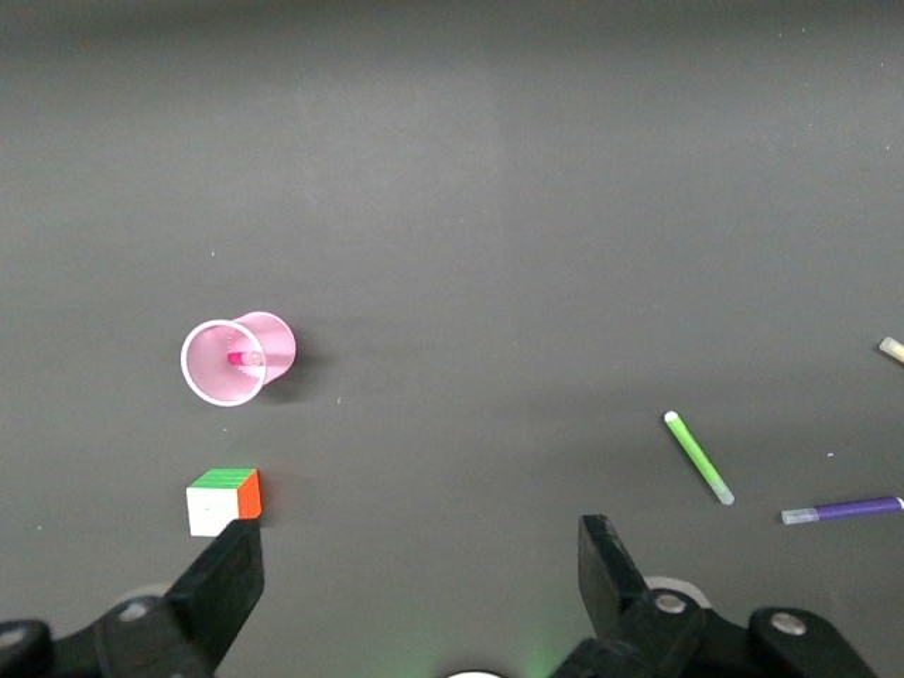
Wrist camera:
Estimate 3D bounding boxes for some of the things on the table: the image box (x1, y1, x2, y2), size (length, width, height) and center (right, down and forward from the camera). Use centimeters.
pink cup: [181, 312, 297, 407]; [9.3, 8.9, 9.6]; [-22.9, 1.8, 60.5] cm

